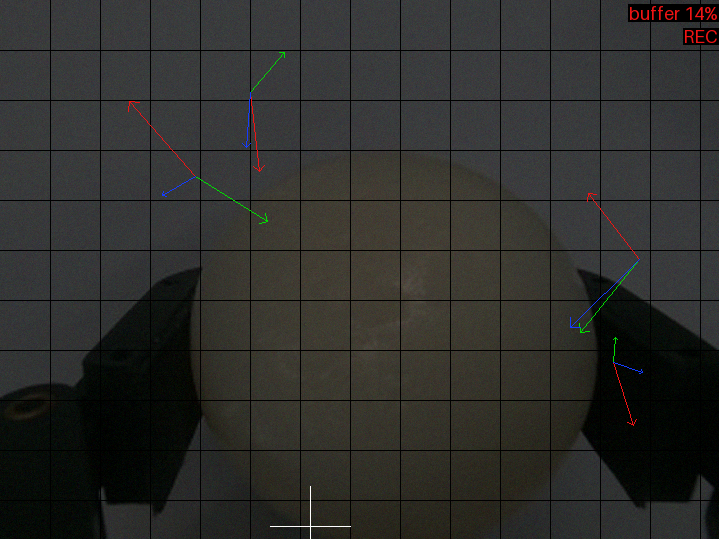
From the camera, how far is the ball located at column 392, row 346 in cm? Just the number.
6.7
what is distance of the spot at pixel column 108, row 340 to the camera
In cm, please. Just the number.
7.0
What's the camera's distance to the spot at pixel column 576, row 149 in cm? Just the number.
17.1
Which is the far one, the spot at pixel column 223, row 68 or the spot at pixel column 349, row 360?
spot at pixel column 223, row 68
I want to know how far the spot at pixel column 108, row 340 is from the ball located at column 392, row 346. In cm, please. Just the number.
4.2
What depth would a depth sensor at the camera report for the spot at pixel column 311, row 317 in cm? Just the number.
6.8
